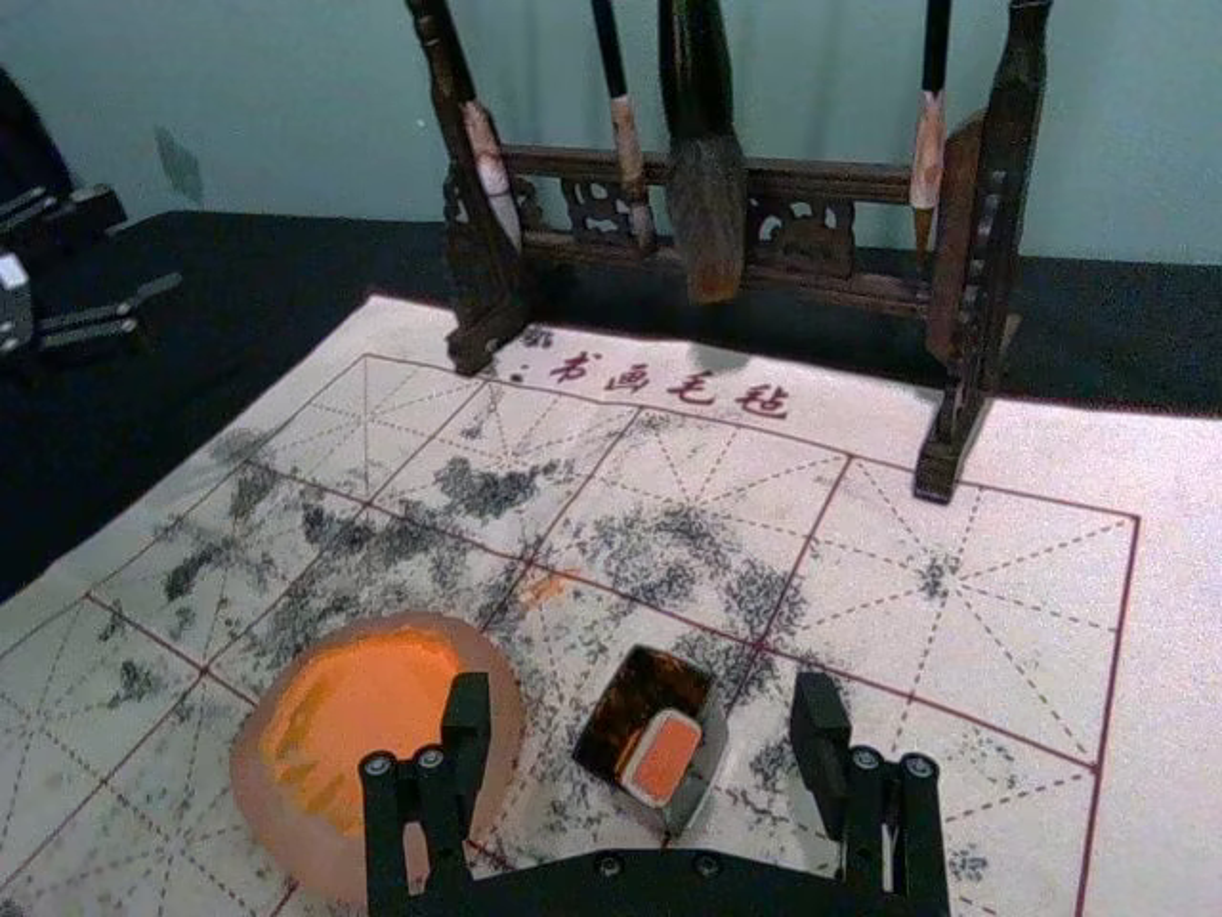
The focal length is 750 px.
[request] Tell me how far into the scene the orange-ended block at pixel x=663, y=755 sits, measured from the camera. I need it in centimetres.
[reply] 16.6 centimetres.
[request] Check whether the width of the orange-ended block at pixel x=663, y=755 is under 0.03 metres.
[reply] Yes.
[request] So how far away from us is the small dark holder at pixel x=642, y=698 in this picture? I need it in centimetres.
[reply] 20.4 centimetres.
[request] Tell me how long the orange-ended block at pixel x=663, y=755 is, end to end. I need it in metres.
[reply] 0.020 metres.
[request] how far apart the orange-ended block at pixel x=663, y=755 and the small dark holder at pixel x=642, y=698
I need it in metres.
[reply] 0.038 metres.
